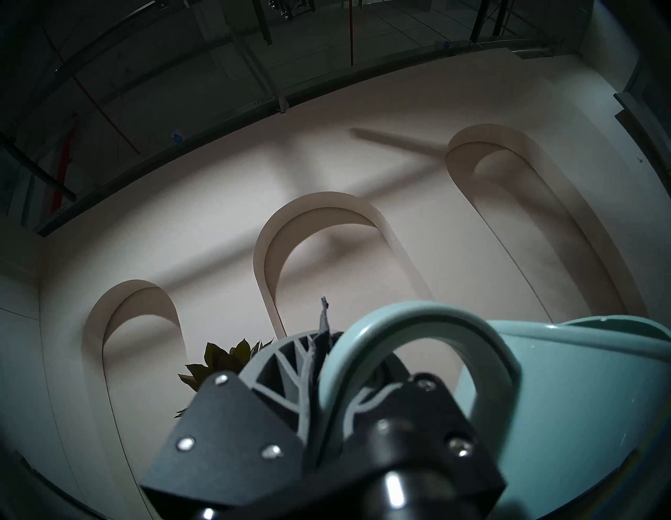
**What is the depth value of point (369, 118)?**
174.2 centimeters.

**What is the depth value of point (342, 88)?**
192.2 centimeters.

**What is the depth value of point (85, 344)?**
139.3 centimeters.

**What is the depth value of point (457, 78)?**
184.7 centimeters.

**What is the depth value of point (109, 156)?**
334.3 centimeters.

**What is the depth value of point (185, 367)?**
143.6 centimeters.

